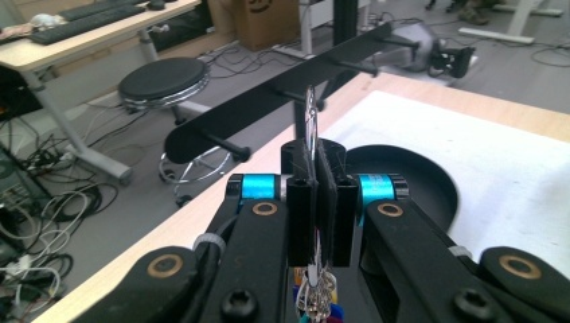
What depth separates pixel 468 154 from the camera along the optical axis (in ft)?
1.341

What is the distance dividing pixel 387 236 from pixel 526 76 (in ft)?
7.713

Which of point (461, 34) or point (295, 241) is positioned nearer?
point (295, 241)

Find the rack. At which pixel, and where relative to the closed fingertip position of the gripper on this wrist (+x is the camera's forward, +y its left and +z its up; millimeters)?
[269, 101], offset (94, 21, 48)

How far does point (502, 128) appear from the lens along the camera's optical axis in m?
0.441

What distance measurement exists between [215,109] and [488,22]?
3200mm

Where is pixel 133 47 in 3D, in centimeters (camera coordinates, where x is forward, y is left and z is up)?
(155.6, 80.7, 60.7)

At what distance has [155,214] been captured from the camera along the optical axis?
1221mm

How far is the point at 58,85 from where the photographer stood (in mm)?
1303

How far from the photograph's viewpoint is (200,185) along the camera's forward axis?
131.6 centimetres

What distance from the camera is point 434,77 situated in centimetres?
181.7

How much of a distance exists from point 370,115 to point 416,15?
296.2 cm

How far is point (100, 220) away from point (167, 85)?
700mm

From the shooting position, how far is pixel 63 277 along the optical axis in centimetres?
103.2

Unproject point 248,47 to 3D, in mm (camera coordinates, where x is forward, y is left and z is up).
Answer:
(2534, 311, 983)

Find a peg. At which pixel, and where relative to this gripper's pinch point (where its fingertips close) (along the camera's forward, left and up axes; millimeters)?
(225, 144), offset (55, 44, 16)

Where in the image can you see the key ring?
[309, 115]

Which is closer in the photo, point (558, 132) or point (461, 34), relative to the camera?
point (558, 132)

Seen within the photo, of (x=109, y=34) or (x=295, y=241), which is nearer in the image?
(x=295, y=241)

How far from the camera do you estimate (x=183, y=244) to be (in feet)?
1.135
